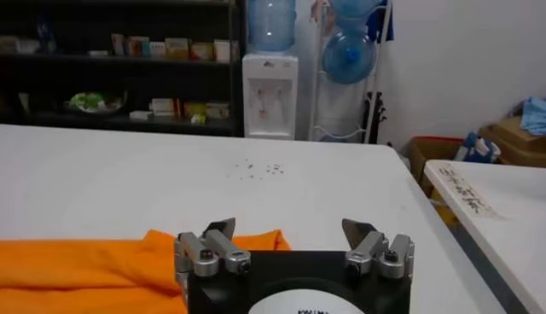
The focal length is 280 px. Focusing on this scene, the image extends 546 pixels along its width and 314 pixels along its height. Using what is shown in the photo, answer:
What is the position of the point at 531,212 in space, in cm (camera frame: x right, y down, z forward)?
(36.7, 7.5, 40.4)

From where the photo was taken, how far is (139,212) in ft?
1.492

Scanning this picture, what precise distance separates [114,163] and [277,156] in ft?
1.154

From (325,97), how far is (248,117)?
1.915ft

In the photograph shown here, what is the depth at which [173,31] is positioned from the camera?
1785 millimetres

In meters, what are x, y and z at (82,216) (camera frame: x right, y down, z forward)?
(-0.307, 0.089, 0.443)

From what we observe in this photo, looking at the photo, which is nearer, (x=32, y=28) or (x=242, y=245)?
(x=242, y=245)

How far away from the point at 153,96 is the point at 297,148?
1614mm

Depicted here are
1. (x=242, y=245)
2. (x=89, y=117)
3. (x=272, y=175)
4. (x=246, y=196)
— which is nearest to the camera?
(x=242, y=245)

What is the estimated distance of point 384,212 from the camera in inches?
18.33

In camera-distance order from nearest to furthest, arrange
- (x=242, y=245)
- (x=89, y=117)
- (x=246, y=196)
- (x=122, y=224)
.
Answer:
(x=242, y=245), (x=122, y=224), (x=246, y=196), (x=89, y=117)

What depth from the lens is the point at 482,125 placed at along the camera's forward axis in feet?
6.137

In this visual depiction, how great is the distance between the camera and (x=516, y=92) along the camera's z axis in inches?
69.46

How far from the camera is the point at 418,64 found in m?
1.741

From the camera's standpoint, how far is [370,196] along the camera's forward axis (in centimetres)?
50.6

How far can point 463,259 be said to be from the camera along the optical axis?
0.376 meters

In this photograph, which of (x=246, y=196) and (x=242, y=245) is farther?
(x=246, y=196)

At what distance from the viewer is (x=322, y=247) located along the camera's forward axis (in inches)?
15.54

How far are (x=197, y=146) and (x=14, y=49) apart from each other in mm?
1992

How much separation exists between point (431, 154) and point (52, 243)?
2.051 meters

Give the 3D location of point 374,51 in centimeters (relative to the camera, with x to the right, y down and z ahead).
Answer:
(48.3, -53.5, 139.0)

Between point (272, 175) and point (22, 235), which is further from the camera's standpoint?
point (272, 175)

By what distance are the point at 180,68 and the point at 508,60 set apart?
2.035 meters
